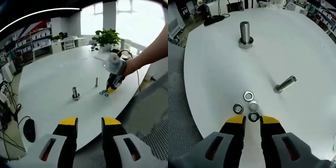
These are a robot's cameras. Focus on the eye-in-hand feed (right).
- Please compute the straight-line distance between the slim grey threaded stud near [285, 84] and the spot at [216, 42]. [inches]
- approximately 8.5 inches
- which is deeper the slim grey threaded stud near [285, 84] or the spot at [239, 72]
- the spot at [239, 72]
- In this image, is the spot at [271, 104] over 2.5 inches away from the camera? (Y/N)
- Y
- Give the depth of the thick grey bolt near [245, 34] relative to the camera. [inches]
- approximately 5.2 inches
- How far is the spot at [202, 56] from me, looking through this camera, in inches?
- approximately 6.5 inches
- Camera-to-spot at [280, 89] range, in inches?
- approximately 4.9 inches
